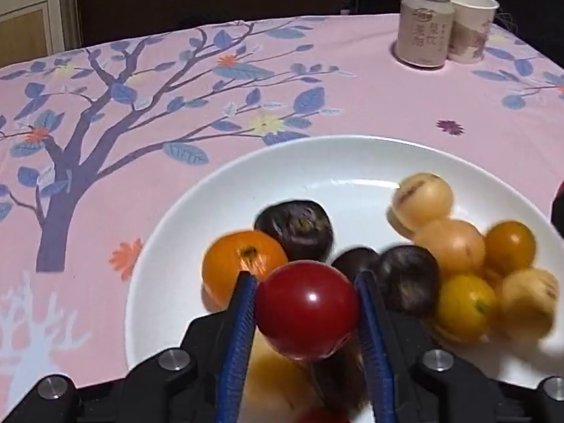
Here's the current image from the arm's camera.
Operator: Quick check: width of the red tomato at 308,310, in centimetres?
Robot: 3.0 cm or so.
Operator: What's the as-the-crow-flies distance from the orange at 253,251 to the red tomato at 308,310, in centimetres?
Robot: ~9.1 cm
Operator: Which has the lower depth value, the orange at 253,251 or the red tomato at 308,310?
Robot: The red tomato is closer.
